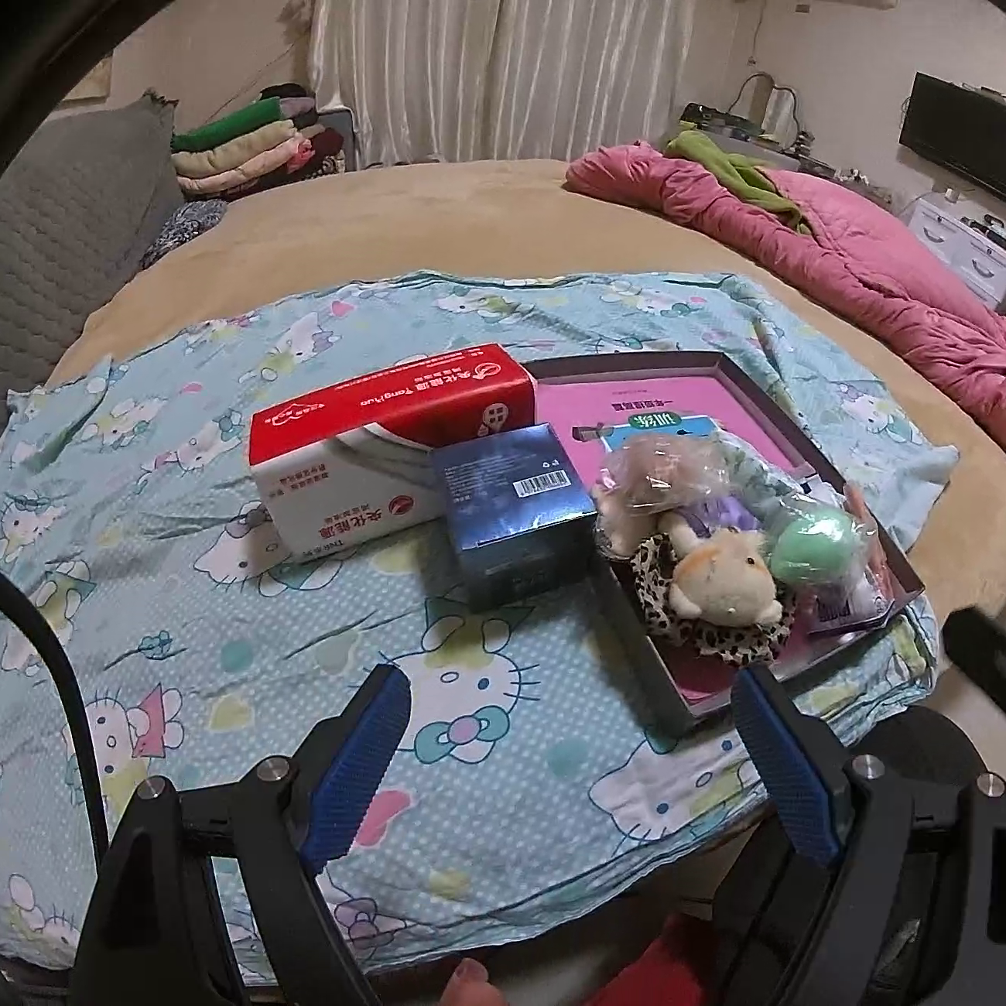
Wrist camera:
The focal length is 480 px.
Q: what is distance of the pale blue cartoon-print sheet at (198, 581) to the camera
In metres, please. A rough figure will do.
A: The camera is 0.25 m from the pale blue cartoon-print sheet at (198, 581).
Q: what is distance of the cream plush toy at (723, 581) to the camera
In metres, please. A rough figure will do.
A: The camera is 0.22 m from the cream plush toy at (723, 581).
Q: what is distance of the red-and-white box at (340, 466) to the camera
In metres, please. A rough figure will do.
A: The camera is 0.24 m from the red-and-white box at (340, 466).
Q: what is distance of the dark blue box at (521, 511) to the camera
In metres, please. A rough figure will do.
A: The camera is 0.24 m from the dark blue box at (521, 511).
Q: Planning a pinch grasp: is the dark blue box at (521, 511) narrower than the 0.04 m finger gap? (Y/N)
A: N
